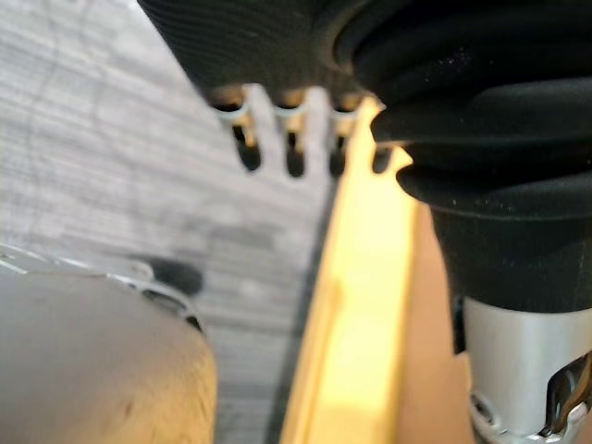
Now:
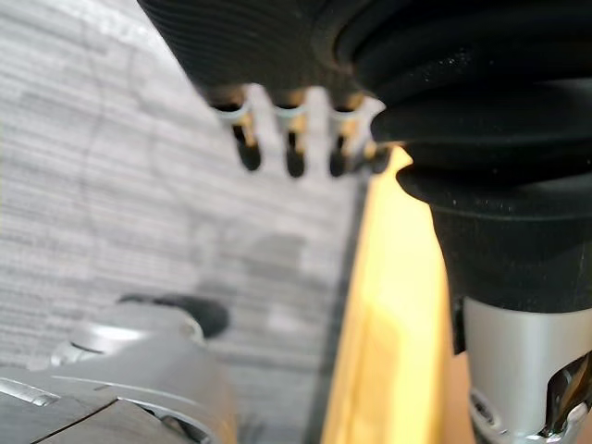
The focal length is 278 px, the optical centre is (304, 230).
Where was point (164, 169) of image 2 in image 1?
[136, 127]
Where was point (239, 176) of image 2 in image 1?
[215, 140]
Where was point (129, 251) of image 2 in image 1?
[99, 209]
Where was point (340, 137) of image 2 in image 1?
on the gripper
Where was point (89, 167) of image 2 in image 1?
[54, 120]
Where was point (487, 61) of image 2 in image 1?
on the gripper
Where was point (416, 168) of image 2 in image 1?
on the gripper
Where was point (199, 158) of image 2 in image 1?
[173, 119]
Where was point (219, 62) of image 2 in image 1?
on the gripper
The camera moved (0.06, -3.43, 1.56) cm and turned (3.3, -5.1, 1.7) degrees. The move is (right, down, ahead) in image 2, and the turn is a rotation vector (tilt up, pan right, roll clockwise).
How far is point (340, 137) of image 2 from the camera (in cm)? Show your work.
In image 1: it moves with the camera, so can't triangulate
Depth ≈ 13.8 cm
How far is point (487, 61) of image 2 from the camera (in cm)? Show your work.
In image 1: it moves with the camera, so can't triangulate
Depth ≈ 4.5 cm
